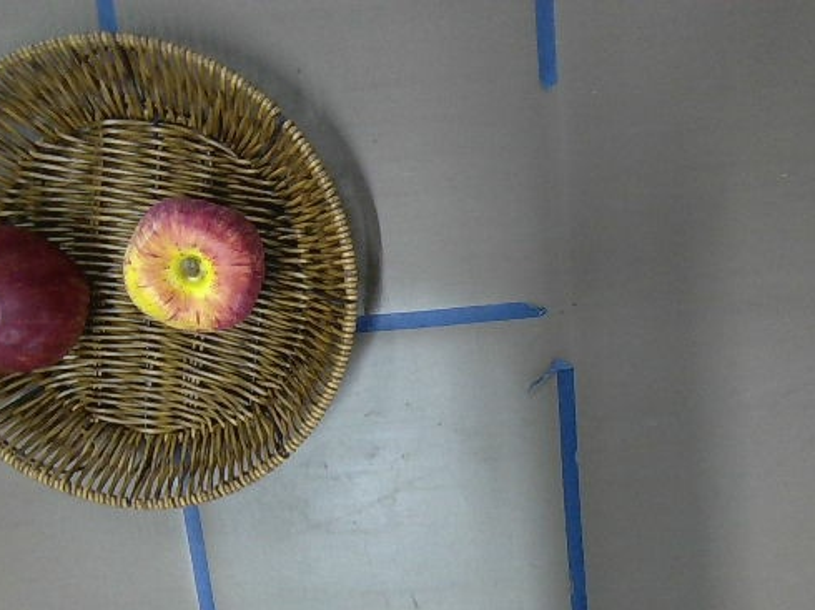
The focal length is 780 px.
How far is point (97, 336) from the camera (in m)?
0.460
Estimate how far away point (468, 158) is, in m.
0.434
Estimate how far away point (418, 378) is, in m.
0.468
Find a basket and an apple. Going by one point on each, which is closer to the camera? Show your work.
Basket: at (85, 128), depth ≈ 43.0 cm
Apple: at (197, 253), depth ≈ 38.7 cm
Compare the depths: 38.7 < 43.0
Closer: apple
